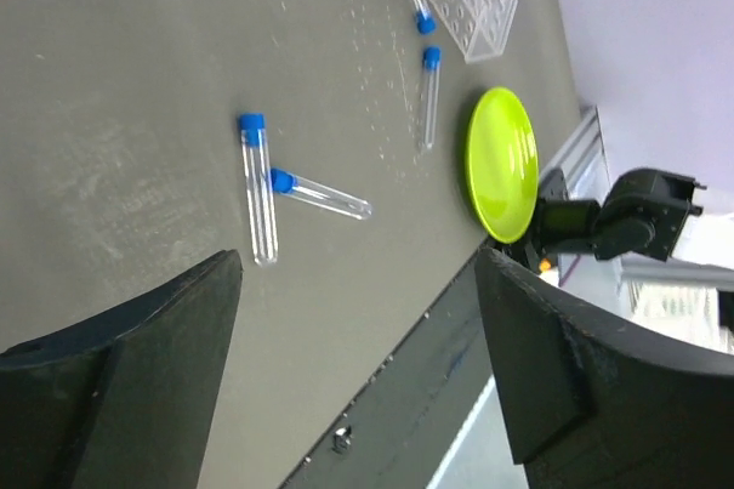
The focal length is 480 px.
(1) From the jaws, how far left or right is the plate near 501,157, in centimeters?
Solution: I'd say 15 centimeters to the right.
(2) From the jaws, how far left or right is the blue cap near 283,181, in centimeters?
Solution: I'd say 4 centimeters to the left.
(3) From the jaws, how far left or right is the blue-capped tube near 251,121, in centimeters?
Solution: I'd say 6 centimeters to the left.
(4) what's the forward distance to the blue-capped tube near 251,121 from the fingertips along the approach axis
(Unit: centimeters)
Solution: Approximately 11 centimeters.
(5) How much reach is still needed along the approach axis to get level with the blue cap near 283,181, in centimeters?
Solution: Still 10 centimeters.
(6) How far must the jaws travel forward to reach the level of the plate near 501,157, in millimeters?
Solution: Estimated 269 millimeters.
